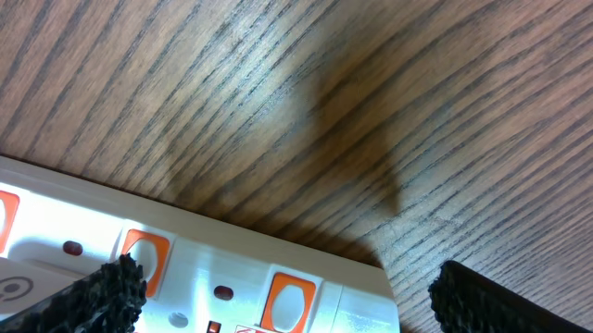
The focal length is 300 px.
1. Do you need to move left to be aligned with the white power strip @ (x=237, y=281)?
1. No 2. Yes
2
